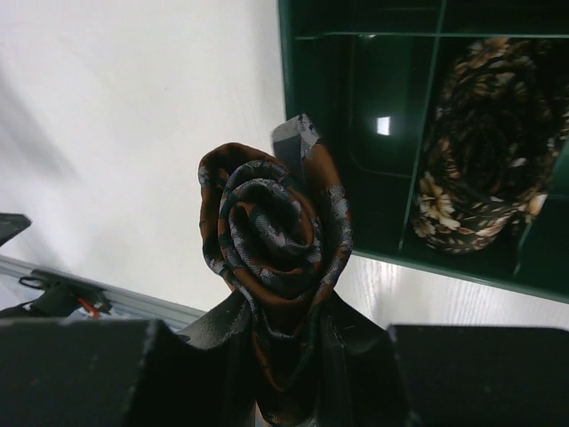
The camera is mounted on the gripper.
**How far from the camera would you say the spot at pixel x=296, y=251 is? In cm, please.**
around 10.9cm

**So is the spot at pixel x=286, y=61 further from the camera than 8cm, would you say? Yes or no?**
yes

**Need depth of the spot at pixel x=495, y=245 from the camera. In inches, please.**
around 8.0in

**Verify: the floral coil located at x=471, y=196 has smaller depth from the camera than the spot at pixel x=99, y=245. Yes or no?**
yes

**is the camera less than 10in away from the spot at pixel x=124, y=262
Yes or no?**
no

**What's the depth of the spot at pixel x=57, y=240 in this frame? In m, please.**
around 0.605m

